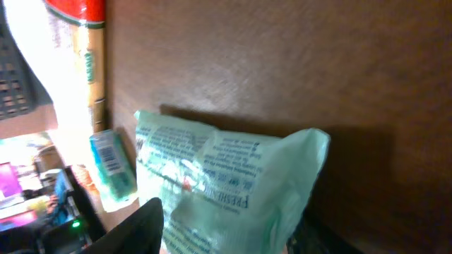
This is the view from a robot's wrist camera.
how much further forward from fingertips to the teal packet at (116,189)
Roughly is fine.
It's 4 in.
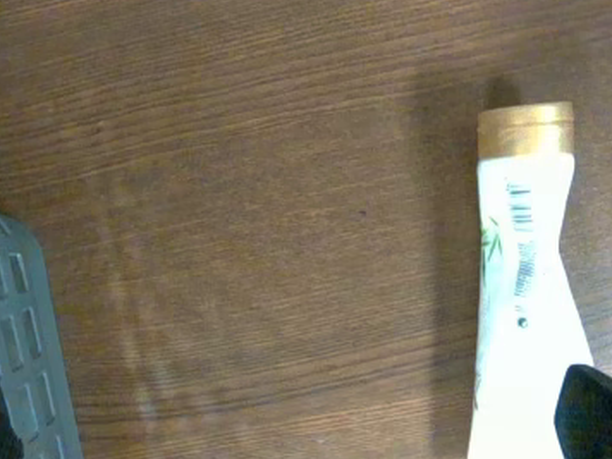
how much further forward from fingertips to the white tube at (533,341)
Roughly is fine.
It's 6 in.
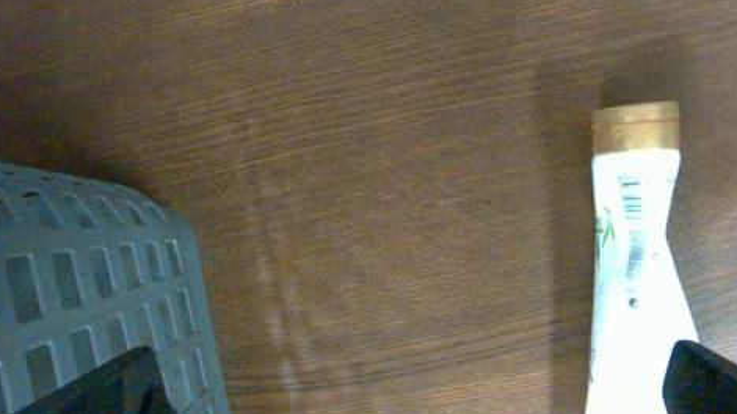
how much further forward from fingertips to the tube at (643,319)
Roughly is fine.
It's 6 in.
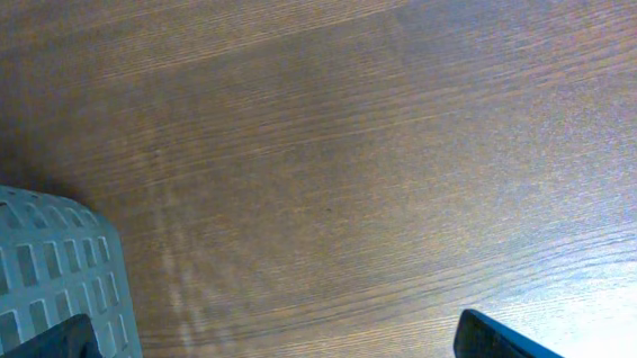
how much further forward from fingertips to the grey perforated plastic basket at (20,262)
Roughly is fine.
It's 4 in.
